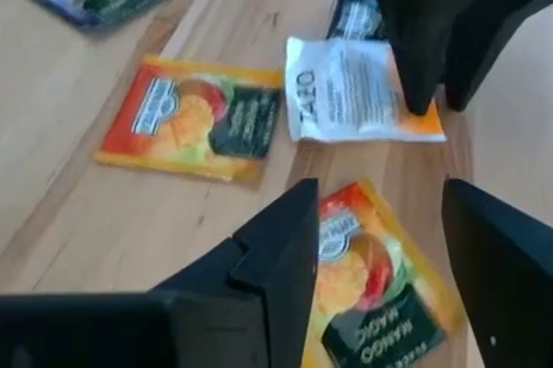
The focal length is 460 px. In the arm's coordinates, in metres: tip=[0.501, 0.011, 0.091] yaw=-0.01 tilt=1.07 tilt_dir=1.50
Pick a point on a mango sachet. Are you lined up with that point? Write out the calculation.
Mango sachet: at (366, 272)
Where the gripper would land if it went straight down: (347, 314)
Offset right in the image ≈ 0.007 m
Offset up in the image ≈ 0.017 m
Image right, in the arm's axes = (cos(yaw), sin(yaw)) = (cos(-0.01), sin(-0.01)) = (1.000, -0.010)
Image up, in the arm's axes = (-sin(yaw), cos(yaw)) = (0.010, 1.000)
Move = offset right × image right + offset up × image up = 0.007 × (1.000, -0.010) + 0.017 × (0.010, 1.000) = (0.007, 0.017) m
Target = tip + move = (0.501, 0.011) + (0.007, 0.017) = (0.508, 0.028) m
Distance to move = √(0.007² + 0.017²) = 0.018 m
Lined up (within 0.02 m)? 0.018 < 0.02, so yes
